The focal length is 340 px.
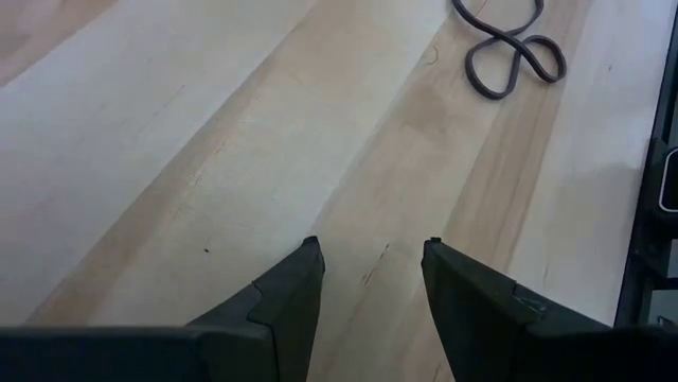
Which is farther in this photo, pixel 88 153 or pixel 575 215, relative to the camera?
pixel 575 215

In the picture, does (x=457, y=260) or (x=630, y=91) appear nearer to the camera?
(x=457, y=260)

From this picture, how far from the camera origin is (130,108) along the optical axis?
10.0 cm

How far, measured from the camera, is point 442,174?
13.7cm

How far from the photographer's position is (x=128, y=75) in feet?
0.334

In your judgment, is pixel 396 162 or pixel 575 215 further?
pixel 575 215

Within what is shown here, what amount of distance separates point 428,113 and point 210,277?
0.337 ft

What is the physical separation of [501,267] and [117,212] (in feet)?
0.446

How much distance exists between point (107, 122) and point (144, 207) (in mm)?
27

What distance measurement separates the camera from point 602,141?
7.10 inches

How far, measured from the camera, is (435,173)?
0.446ft

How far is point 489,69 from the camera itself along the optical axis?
6.34 inches

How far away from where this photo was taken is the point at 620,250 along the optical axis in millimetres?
166

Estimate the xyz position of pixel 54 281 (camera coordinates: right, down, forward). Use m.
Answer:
(-0.072, 0.022, 0.085)

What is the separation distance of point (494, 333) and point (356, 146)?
0.078 meters

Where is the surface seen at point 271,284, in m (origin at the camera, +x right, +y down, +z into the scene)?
(-0.015, 0.019, 0.074)

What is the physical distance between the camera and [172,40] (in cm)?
10.9

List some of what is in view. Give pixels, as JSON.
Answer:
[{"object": "dark band", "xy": [509, 53]}]
